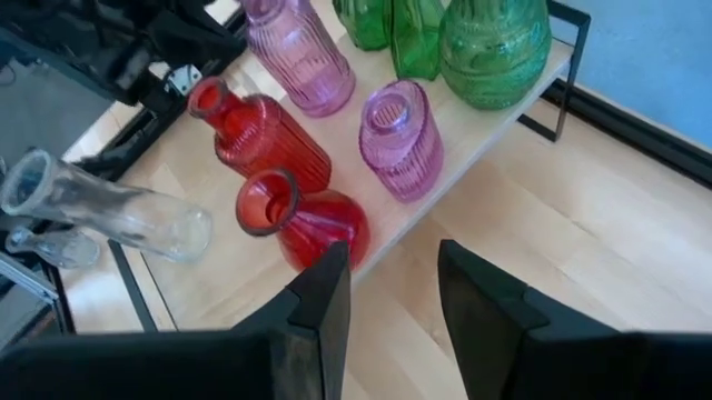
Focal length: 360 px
Where do I need to move, side to side and up and down, to be pointing at the red vase located at (263, 142)?
a. right: 2.8 in, up: 0.2 in
b. left: 2.8 in, up: 0.2 in
b
Figure out the three-component gripper-frame offset to the pink vase located at (398, 137). Report lengths in inches.
Right: 0.7 in, up: 0.5 in, forward: 5.1 in
How far does the arm still need to advance before the fingertips are even with the wide round lip located at (253, 231)?
a. 11.7 in
b. 6.4 in
c. 3.5 in
d. 21.3 in
c
